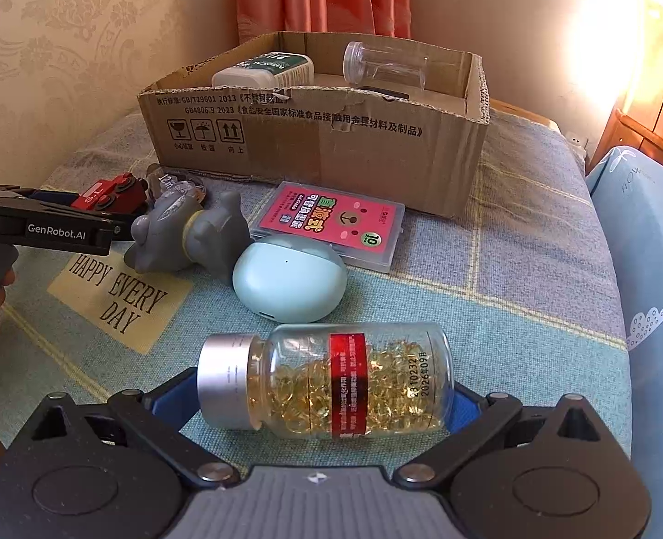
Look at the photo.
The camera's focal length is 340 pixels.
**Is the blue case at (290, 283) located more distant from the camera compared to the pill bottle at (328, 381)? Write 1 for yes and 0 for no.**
1

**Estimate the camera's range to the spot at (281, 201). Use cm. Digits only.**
22.2

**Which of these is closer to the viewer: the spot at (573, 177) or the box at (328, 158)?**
box at (328, 158)

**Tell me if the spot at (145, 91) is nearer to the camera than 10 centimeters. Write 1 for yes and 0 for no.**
0

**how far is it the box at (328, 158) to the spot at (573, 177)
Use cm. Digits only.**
26.3

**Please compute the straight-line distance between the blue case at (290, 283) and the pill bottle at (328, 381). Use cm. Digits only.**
6.7

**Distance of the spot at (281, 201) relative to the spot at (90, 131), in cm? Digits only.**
34.1

